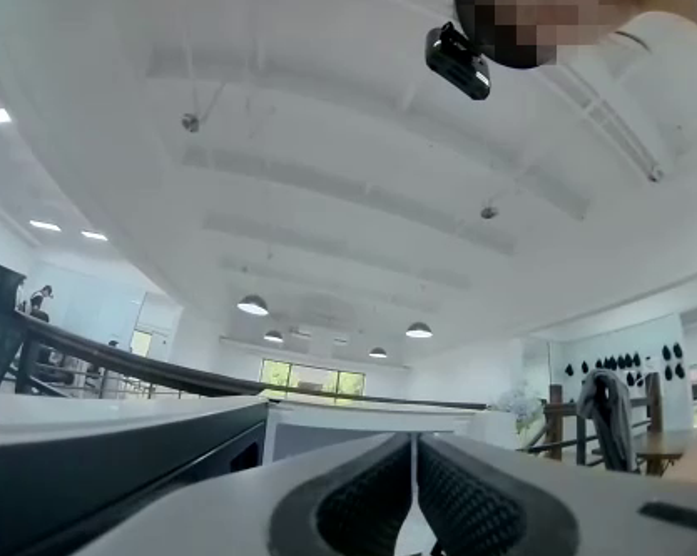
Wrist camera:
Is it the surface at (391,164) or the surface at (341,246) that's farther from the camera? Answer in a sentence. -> Of the pair the surface at (391,164) and the surface at (341,246), the one farther out is the surface at (341,246).
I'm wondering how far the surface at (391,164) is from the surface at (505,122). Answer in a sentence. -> Going straight from the surface at (505,122) to the surface at (391,164) covers 4.1 feet.
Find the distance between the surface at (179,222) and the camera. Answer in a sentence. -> Seen from the camera, the surface at (179,222) lies at a depth of 12.9 feet.
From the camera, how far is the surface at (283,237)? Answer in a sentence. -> Measured from the camera, the surface at (283,237) is 13.0 feet away.
